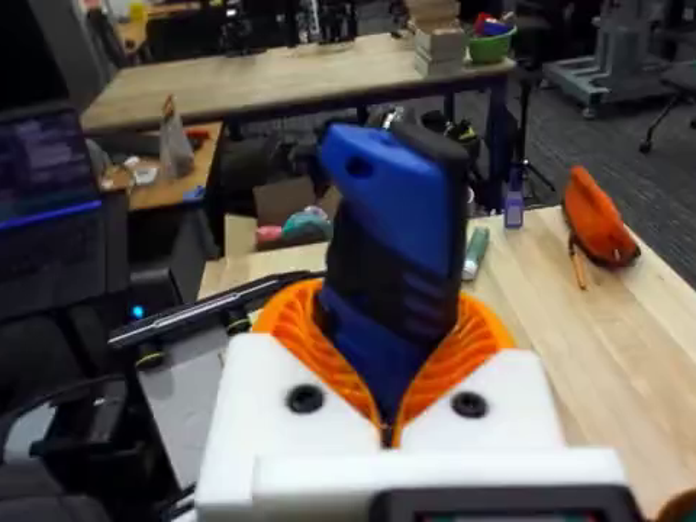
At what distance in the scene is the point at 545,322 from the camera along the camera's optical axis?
759 millimetres

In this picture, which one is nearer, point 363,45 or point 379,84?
point 379,84

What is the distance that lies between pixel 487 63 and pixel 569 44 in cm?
237.1

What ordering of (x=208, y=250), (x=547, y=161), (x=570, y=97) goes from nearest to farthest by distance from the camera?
(x=208, y=250)
(x=547, y=161)
(x=570, y=97)

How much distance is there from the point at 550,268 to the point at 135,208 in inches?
41.54

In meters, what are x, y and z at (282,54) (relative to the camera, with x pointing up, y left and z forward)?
(1.024, 0.324, 2.631)

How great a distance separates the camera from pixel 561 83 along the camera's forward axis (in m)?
3.529

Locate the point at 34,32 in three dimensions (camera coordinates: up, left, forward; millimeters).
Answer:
(687, 940, 1633)

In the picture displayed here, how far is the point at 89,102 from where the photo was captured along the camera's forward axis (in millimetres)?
2687

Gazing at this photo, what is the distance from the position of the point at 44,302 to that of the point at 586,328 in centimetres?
90.7

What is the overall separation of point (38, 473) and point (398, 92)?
75.77 inches

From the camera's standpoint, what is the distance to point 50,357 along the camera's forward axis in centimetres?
200.3

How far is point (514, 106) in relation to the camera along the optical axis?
10.620 feet

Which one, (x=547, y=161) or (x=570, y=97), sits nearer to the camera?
(x=547, y=161)

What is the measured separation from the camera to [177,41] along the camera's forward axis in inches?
140.08

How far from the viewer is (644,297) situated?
2.555 ft

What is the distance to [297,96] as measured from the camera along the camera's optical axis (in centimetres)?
206.1
